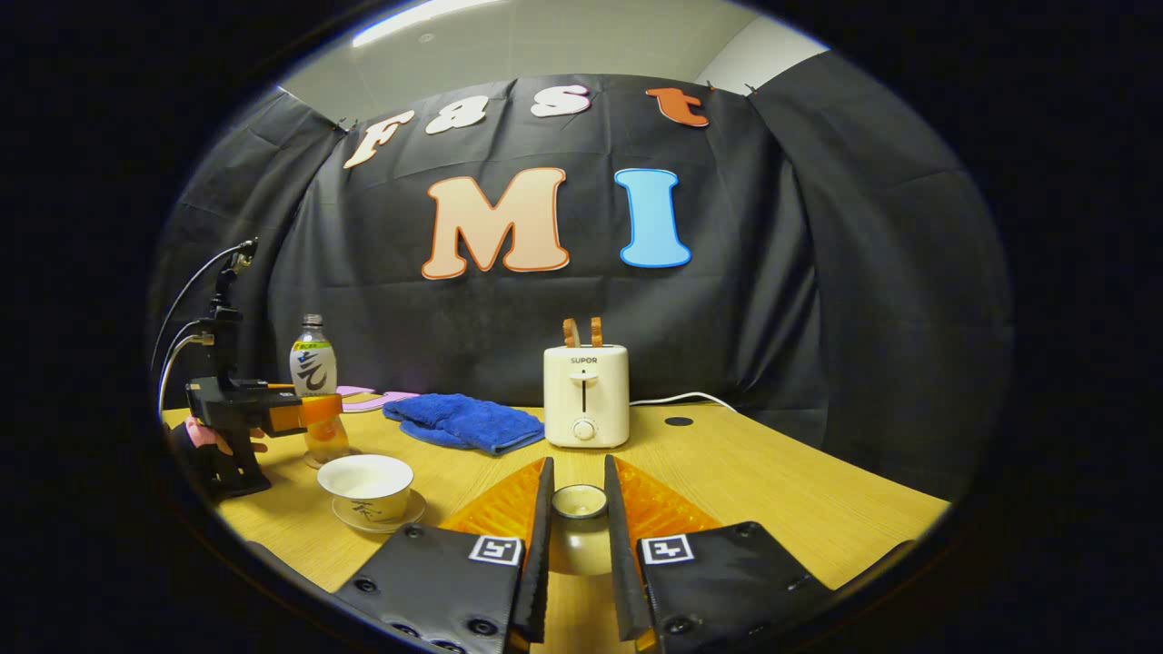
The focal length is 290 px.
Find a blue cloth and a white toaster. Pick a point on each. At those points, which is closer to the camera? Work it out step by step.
Blue cloth: pixel (454, 421), depth ~ 47.2 cm
White toaster: pixel (587, 371), depth ~ 42.0 cm
Compare the depths: 42.0 < 47.2
Answer: white toaster
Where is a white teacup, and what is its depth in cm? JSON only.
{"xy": [365, 480], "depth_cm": 17.6}
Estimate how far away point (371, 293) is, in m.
0.706
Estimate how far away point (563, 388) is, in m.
0.433
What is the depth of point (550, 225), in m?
0.691
